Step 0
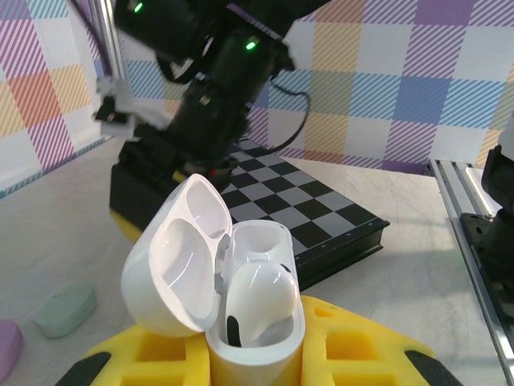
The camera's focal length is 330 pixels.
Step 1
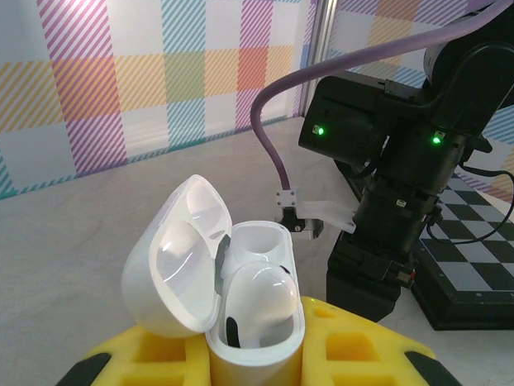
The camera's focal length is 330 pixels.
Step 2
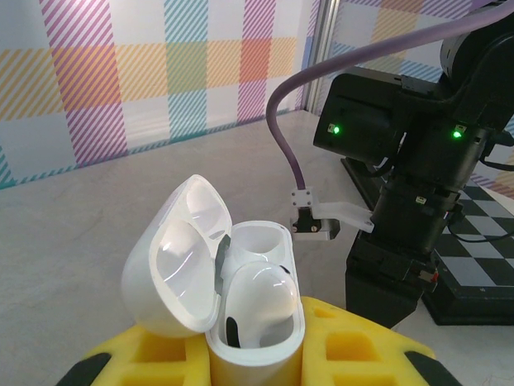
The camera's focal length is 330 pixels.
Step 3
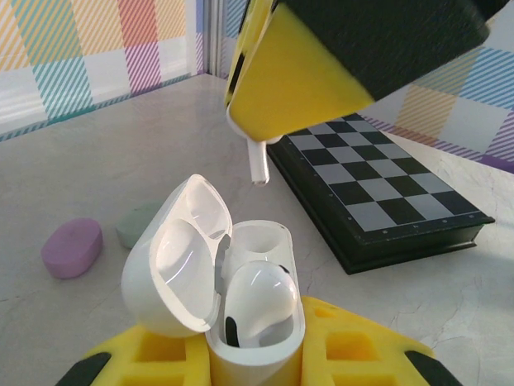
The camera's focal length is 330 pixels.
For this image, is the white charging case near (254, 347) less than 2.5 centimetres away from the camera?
no

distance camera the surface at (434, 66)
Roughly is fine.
I'd estimate 8 centimetres.

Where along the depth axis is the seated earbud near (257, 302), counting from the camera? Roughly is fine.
6 centimetres, roughly.

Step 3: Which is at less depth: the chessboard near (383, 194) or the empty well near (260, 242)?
The empty well is nearer the lens.

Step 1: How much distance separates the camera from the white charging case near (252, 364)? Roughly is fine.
Approximately 6 centimetres.

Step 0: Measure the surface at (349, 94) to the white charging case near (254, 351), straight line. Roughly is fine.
Close to 68 centimetres.

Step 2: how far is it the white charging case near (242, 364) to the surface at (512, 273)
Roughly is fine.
41 centimetres or so.

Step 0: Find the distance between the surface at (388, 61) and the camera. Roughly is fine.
Approximately 62 centimetres.

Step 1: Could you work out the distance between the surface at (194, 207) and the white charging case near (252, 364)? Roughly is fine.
Roughly 5 centimetres.

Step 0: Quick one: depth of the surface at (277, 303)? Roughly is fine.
The surface at (277, 303) sits about 7 centimetres away.

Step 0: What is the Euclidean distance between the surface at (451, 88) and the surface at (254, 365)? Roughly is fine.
70 centimetres or so.

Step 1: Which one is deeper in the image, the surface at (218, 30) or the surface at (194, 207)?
the surface at (218, 30)

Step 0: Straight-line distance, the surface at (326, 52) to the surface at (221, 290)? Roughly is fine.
66 centimetres

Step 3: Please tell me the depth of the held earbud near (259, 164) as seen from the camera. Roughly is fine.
Roughly 11 centimetres.

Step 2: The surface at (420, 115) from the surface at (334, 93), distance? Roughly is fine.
7 centimetres or so.

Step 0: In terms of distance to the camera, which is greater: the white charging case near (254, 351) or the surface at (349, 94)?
That would be the surface at (349, 94).

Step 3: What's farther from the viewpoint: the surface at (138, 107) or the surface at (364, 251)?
Farther: the surface at (138, 107)

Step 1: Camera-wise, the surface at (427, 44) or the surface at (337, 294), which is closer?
Closer: the surface at (427, 44)

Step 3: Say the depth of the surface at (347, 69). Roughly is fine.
It's 8 centimetres away.

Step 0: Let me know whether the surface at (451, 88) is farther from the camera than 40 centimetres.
yes

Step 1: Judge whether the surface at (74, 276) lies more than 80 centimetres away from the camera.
no

